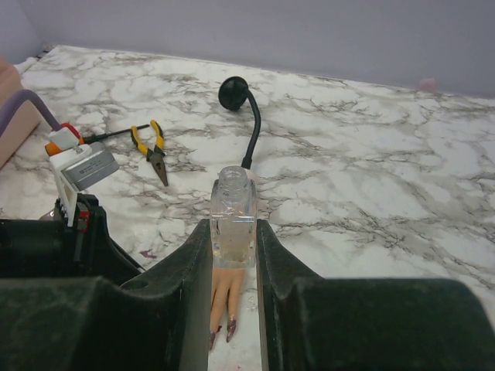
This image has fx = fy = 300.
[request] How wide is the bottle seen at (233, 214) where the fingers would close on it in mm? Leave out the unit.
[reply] 20
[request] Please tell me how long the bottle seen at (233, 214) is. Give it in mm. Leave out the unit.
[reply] 47
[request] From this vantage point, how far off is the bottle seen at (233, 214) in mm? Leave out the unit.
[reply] 129
